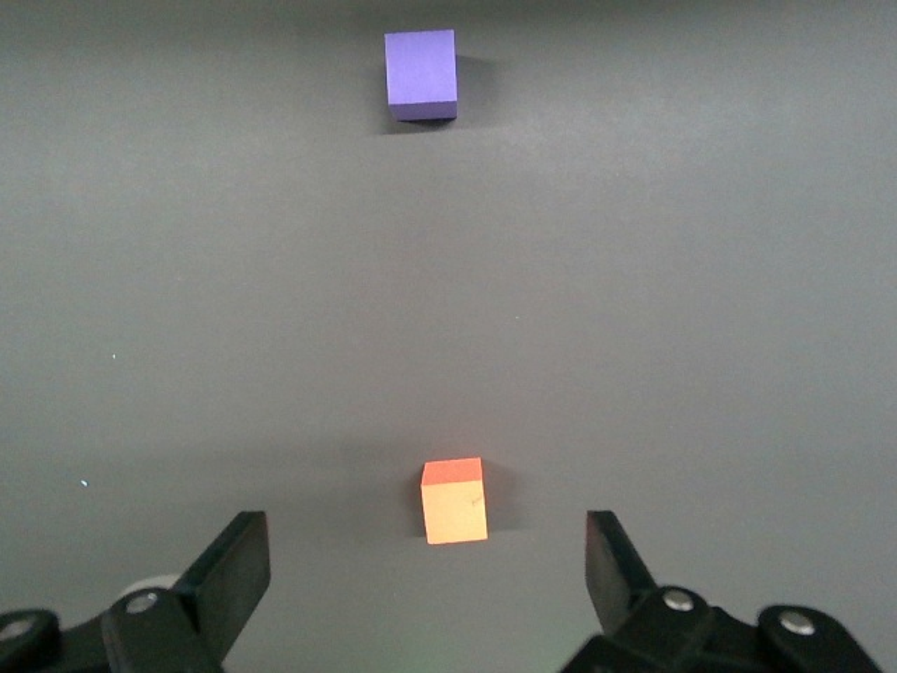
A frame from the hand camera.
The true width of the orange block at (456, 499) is 6.2cm.
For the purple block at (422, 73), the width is 6.1cm.
